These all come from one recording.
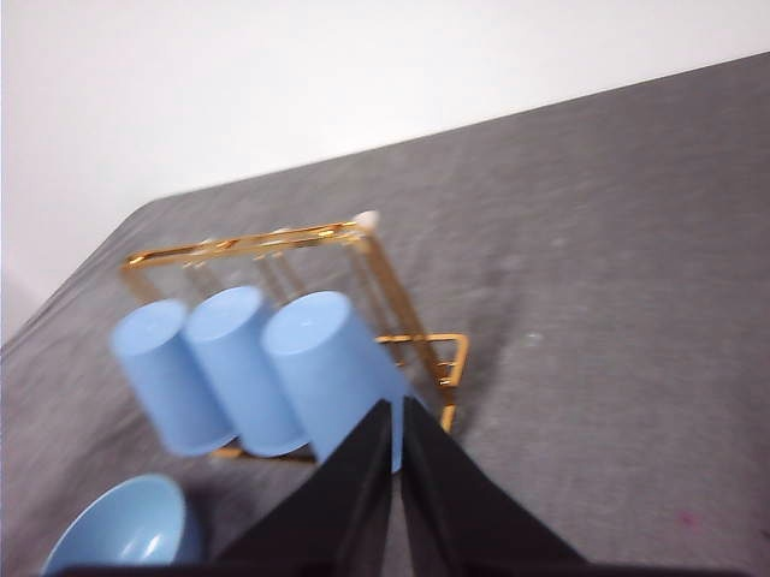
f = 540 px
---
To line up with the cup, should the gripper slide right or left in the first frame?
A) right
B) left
B)
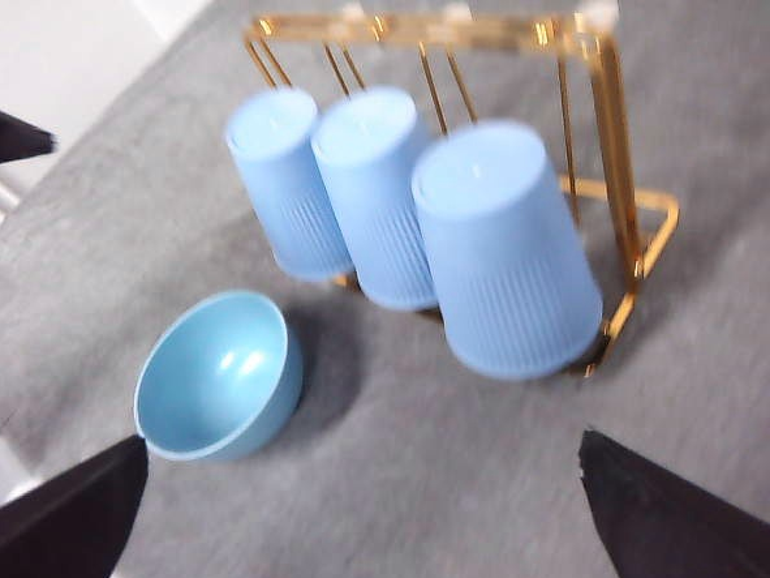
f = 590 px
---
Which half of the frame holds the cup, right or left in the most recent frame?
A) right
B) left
A)
